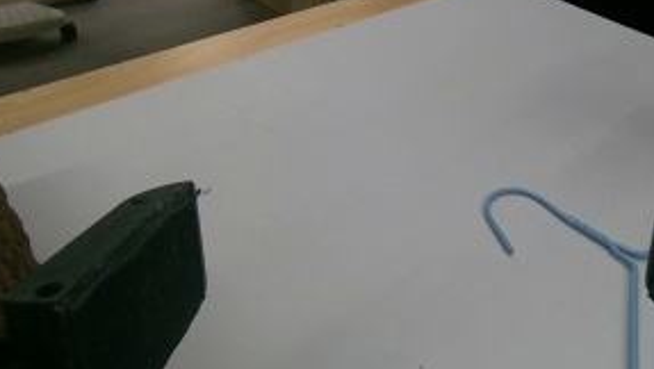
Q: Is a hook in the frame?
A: Yep
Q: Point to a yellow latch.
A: No yellow latch in view
